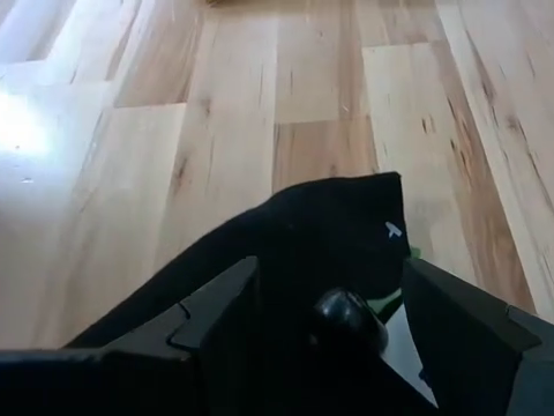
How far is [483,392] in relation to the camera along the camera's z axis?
66 millimetres

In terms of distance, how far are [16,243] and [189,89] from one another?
0.339ft

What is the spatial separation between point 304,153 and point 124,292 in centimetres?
9.0

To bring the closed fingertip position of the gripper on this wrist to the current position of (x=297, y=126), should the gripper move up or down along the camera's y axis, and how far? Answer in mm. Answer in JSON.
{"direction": "up", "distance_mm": 57}

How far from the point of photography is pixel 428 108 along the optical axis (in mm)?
165

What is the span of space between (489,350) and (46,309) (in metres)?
0.146

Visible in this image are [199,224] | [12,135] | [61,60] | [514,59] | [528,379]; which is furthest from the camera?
[61,60]

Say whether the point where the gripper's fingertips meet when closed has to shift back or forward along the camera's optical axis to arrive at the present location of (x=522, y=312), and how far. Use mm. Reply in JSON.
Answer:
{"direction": "back", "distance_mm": 40}

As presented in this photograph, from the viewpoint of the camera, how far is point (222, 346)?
7.0cm

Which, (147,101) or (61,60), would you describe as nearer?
(147,101)

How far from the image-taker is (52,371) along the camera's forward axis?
0.036m

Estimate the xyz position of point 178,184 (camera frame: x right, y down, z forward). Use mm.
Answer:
(-42, -10, 164)

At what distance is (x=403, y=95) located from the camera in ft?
0.562

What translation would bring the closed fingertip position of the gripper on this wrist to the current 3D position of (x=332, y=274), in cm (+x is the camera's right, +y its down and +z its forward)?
(0.1, 0.2, 1.4)

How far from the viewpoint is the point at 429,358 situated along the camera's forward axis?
0.283ft

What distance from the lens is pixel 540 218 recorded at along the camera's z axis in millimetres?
130

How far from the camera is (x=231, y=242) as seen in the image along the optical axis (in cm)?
13.1

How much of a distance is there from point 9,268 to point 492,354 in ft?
0.556

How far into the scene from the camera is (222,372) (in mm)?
71

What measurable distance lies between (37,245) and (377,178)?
13.8cm

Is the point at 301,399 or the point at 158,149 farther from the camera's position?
the point at 158,149

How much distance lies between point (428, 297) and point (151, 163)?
13.2 centimetres

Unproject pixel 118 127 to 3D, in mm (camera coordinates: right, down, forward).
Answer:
(-77, -39, 187)

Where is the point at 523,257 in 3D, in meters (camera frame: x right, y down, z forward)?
(0.086, 0.017, 0.124)

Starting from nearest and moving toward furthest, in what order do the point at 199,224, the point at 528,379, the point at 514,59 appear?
the point at 528,379
the point at 199,224
the point at 514,59

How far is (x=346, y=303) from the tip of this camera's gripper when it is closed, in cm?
0.8

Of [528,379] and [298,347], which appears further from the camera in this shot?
[298,347]
